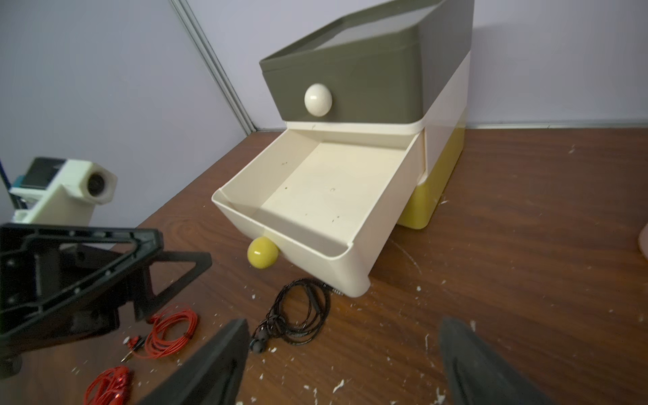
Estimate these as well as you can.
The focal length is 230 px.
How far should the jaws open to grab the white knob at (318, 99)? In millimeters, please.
28 mm, roughly.
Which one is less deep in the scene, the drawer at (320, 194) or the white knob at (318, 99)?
The white knob, by the look of it.
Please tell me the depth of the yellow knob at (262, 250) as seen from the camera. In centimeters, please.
Roughly 21.8 cm from the viewpoint.
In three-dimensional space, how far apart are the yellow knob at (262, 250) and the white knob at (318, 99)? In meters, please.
I'd say 0.152 m.
